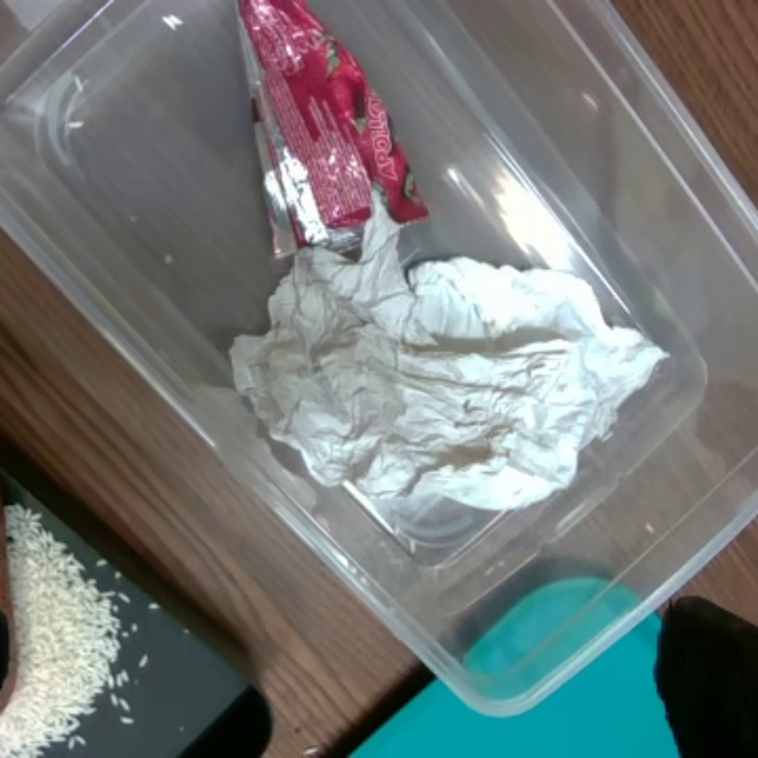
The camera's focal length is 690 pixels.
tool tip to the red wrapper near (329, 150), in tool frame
0.003 m left, 0.035 m up, 0.213 m forward
